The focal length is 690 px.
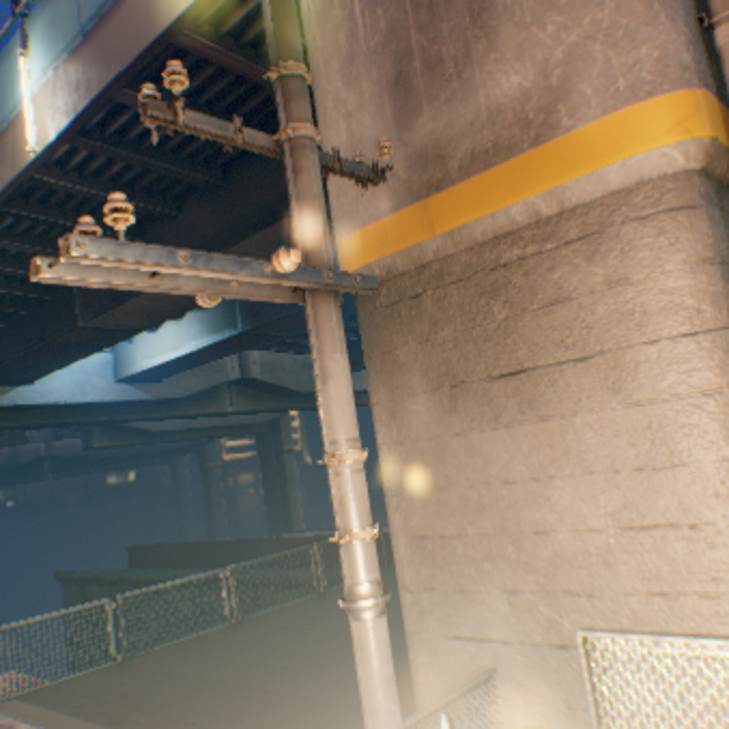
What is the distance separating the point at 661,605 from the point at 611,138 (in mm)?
3028

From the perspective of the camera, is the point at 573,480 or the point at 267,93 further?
the point at 267,93

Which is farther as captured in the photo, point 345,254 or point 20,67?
point 20,67

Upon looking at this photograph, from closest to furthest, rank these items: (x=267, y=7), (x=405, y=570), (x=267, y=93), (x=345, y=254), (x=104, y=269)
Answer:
(x=104, y=269)
(x=267, y=7)
(x=405, y=570)
(x=345, y=254)
(x=267, y=93)

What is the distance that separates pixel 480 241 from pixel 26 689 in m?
10.8

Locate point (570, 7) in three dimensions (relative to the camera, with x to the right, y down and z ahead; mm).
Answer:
(1407, -2427, 4706)

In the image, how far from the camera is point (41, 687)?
1146 centimetres

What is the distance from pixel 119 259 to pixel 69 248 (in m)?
0.19

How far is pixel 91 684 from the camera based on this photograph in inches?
440

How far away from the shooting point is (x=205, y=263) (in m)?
3.21

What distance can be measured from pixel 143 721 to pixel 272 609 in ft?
20.3

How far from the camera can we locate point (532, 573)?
4965 millimetres

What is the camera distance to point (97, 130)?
41.0 feet

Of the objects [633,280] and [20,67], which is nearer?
[633,280]

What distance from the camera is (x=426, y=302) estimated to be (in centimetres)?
562

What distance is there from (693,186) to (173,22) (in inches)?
305

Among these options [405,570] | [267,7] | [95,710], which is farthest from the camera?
[95,710]

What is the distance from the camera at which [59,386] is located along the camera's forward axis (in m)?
26.9

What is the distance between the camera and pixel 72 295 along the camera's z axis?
1925 centimetres

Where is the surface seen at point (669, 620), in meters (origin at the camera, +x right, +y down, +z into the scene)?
(1.93, 1.62, 4.31)

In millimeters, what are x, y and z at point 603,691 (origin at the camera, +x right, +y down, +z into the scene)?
(1008, 1383, 2882)

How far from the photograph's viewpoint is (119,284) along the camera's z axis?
322 centimetres

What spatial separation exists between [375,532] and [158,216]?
1311 cm
